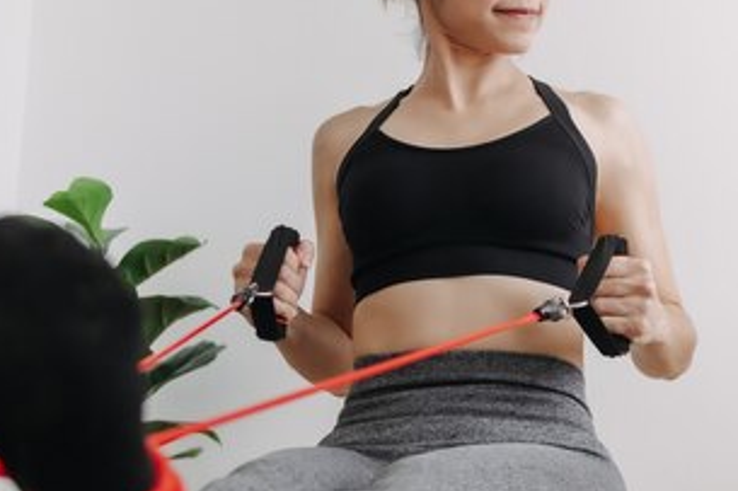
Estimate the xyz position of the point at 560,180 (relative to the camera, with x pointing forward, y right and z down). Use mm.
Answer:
(1682, 230, -78)

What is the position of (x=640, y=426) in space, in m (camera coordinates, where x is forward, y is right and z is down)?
(2.61, 0.51, 0.34)

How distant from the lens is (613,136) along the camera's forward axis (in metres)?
1.83

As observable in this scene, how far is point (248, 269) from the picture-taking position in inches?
65.7

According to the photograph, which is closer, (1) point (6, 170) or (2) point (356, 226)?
(2) point (356, 226)

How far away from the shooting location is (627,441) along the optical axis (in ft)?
8.58

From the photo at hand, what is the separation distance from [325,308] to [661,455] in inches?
36.3

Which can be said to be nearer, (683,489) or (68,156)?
(683,489)

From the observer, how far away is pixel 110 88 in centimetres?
313

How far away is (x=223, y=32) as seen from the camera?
306 centimetres

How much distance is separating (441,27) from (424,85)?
85 millimetres

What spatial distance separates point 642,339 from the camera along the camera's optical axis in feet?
4.69

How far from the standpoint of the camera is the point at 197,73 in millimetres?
3061

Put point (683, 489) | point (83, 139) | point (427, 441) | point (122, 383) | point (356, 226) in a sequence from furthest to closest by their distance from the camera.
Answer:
point (83, 139) → point (683, 489) → point (356, 226) → point (427, 441) → point (122, 383)

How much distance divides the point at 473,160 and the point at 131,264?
3.79ft

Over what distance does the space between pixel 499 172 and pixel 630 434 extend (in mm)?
1095

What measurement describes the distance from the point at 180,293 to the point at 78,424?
2295 mm

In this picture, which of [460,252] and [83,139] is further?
[83,139]

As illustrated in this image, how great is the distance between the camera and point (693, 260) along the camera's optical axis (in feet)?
8.60

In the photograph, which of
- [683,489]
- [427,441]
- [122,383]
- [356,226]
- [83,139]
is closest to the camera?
[122,383]

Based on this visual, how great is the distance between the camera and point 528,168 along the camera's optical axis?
1673 mm

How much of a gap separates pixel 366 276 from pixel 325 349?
15 centimetres

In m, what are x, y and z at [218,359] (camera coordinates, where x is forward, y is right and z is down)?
(2.89, -0.30, 0.23)
